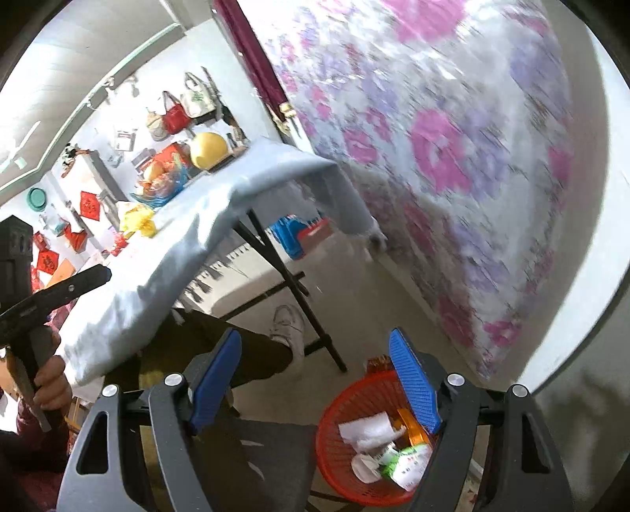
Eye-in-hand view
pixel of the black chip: not in the image
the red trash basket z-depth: 10.5 inches
